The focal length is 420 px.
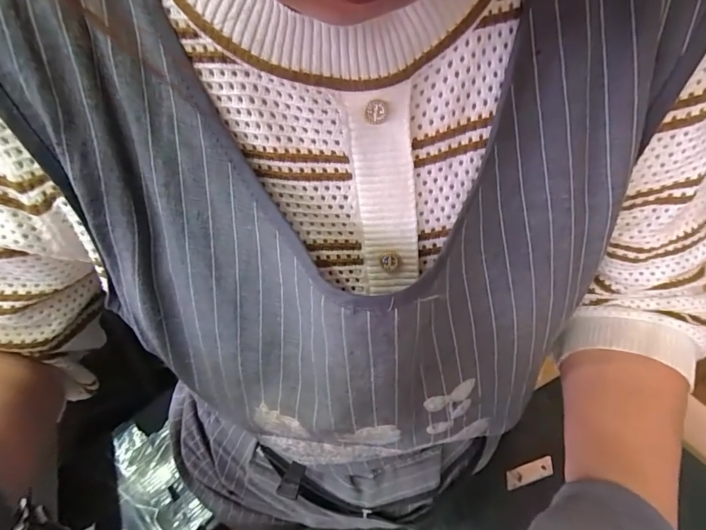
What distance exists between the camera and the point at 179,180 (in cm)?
19.2

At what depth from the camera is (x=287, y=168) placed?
197mm

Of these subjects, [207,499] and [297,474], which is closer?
[297,474]

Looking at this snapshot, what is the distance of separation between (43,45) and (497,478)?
52.5 centimetres

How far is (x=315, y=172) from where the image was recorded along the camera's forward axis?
0.20 metres

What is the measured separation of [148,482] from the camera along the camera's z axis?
28.51 inches

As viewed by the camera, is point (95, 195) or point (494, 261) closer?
point (95, 195)

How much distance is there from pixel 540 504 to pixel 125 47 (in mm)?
523

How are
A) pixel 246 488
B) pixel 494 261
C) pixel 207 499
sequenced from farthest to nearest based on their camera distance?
pixel 207 499 > pixel 246 488 > pixel 494 261

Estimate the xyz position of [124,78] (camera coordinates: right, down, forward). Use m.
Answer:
(-0.097, -0.079, 0.177)

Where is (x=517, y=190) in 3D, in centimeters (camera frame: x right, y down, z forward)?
(7.8, -3.5, 19.7)

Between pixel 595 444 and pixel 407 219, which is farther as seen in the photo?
pixel 595 444

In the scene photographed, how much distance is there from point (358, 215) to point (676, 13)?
0.524ft

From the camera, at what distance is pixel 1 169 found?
0.19 meters

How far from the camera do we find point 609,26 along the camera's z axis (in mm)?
179

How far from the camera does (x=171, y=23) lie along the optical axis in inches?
6.93

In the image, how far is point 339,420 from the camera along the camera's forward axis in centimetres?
22.1

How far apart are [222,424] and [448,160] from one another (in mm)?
316

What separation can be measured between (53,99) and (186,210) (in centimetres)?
6.5

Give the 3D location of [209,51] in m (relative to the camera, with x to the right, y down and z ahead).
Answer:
(-0.061, -0.091, 0.178)

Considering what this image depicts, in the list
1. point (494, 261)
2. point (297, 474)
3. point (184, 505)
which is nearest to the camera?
point (494, 261)

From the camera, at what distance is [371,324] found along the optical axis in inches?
6.83

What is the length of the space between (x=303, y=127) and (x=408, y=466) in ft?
0.93
